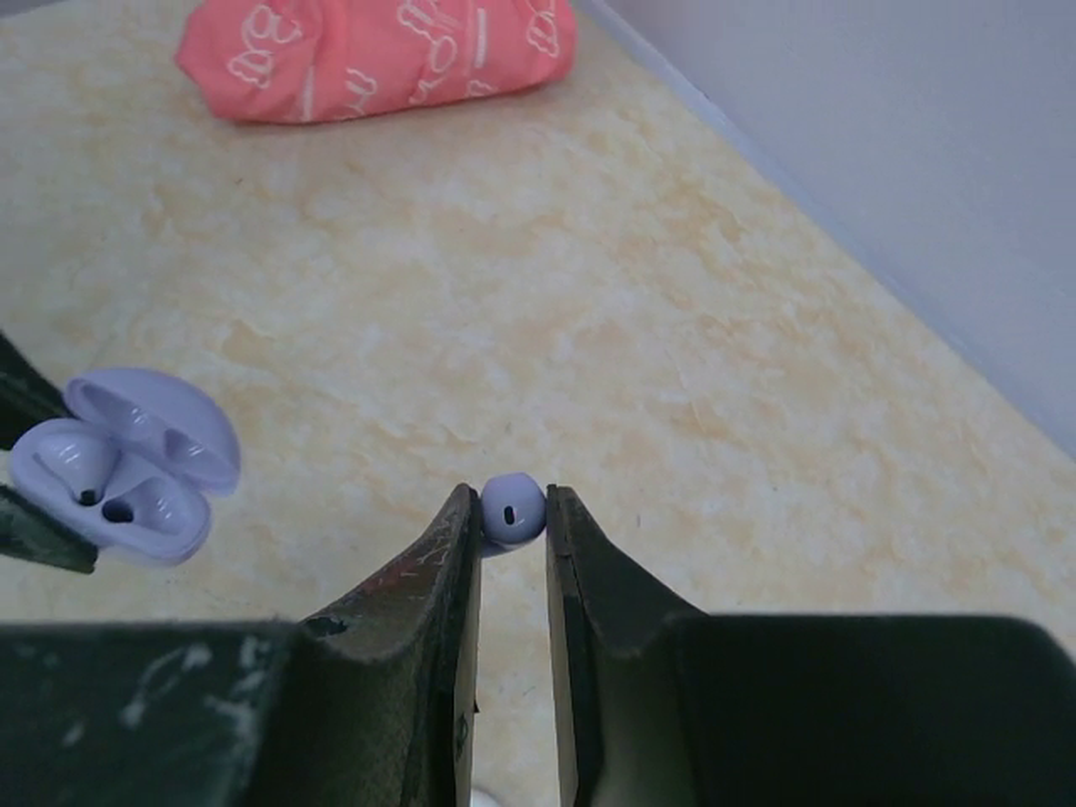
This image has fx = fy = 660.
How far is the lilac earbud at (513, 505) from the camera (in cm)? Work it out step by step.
Actual size ~ 1.5 cm
Edges: (510, 475), (518, 545)
Apparent size = sqrt((518 - 510)**2 + (545 - 475)**2) = 70 px
Depth = focal length * actual size / apparent size = 660 * 1.5 / 70 = 14.1 cm
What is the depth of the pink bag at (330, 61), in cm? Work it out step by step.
Actual size ~ 29.4 cm
Edges: (177, 61), (572, 61)
Apparent size = 572 - 177 = 395 px
Depth = focal length * actual size / apparent size = 660 * 29.4 / 395 = 49.1 cm
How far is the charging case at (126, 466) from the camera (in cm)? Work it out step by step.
Actual size ~ 4.5 cm
Edges: (82, 534), (183, 381)
Apparent size = sqrt((183 - 82)**2 + (534 - 381)**2) = 183 px
Depth = focal length * actual size / apparent size = 660 * 4.5 / 183 = 16.2 cm
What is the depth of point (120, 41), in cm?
49.6
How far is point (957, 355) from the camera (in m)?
0.574
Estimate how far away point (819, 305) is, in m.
0.558
